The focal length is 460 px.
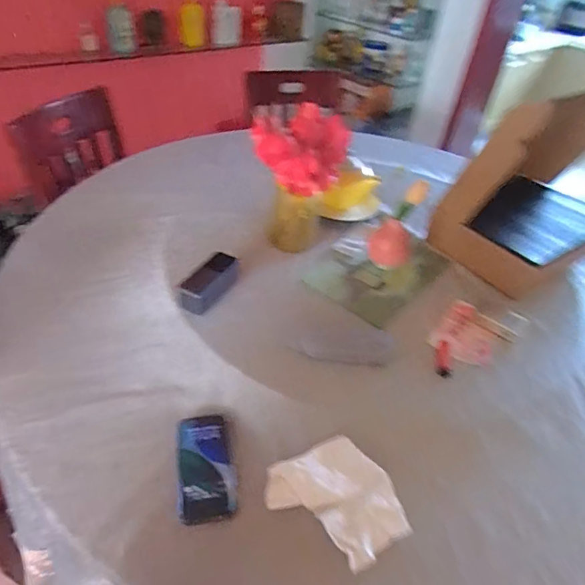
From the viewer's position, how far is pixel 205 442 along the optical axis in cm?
65.0

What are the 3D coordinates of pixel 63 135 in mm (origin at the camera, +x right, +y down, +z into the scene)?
(-755, -517, 1508)

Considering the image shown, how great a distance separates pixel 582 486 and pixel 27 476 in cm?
76.0

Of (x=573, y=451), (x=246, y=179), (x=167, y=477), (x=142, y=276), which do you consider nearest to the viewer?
(x=167, y=477)

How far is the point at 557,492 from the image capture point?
0.636 m

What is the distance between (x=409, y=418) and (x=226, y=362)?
0.303 m

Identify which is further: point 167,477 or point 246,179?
point 246,179

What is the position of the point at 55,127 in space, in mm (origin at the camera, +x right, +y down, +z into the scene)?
(-761, -528, 1464)

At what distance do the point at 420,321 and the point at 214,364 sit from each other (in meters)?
0.390

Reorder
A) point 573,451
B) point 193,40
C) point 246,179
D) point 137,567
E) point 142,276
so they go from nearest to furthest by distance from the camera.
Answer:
point 137,567
point 573,451
point 142,276
point 246,179
point 193,40

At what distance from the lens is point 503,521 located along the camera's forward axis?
2.009ft

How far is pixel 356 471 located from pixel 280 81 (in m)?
1.700

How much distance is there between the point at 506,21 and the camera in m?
2.393

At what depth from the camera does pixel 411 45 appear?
8.338 feet

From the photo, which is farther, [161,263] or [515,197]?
[515,197]

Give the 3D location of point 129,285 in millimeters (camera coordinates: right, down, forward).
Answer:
(-320, -14, 896)

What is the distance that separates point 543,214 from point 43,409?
3.695 feet

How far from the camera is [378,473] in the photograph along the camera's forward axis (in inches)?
24.29

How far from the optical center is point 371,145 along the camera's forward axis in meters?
1.725

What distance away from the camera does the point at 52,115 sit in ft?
4.597

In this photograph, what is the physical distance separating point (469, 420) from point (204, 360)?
0.431 m

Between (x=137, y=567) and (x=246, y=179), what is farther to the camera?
(x=246, y=179)

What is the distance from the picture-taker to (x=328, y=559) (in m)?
0.574
